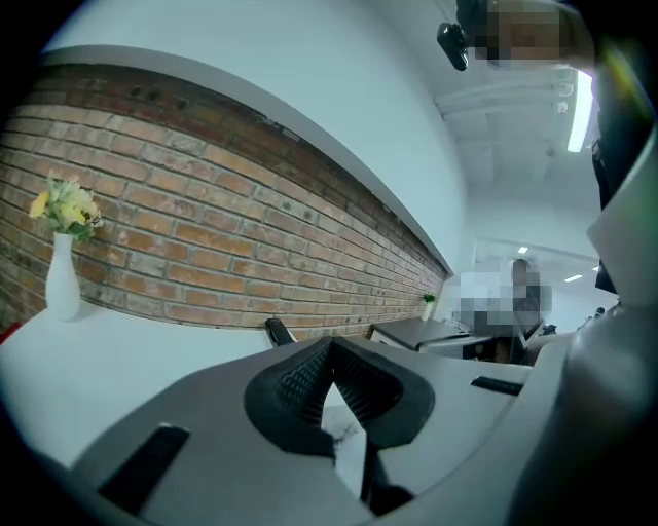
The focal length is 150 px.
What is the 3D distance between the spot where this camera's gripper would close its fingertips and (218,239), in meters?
0.439

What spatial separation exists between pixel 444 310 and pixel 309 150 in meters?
2.777

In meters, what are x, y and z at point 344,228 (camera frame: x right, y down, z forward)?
(0.065, -0.148, 0.662)

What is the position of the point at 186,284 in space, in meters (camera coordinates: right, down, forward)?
(-0.401, 0.060, 0.341)

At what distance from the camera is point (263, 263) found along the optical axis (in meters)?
0.477

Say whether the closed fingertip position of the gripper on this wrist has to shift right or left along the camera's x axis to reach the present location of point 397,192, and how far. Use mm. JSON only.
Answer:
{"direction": "right", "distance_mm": 296}

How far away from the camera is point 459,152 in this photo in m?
1.484

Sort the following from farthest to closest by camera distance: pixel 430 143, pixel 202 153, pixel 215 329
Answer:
pixel 430 143 > pixel 215 329 > pixel 202 153

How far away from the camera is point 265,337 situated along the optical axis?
47.3 cm

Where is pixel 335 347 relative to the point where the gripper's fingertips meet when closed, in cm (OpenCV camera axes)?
(-0.4, 0.4, -1.3)

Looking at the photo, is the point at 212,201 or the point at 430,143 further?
the point at 430,143

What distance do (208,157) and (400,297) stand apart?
1340 millimetres

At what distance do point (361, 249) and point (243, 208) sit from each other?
1.783 feet

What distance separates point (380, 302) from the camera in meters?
0.964

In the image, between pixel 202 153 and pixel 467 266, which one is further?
pixel 467 266

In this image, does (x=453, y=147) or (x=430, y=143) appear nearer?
(x=430, y=143)

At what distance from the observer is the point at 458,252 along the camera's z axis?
1904mm

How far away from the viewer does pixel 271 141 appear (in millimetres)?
408

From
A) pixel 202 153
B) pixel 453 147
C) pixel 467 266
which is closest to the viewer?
pixel 202 153

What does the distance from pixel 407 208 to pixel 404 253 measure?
42.0 centimetres

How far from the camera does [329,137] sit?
39.5 cm

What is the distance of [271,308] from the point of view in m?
0.519

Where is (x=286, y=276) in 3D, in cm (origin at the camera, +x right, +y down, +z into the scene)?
(-15.4, 5.0, 53.6)

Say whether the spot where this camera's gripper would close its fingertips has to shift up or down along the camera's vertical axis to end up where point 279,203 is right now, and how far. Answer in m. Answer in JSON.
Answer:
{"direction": "up", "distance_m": 0.244}

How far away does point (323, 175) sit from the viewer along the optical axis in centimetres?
54.8

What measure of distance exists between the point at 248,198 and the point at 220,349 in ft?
1.424

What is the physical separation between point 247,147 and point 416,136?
92.2 cm
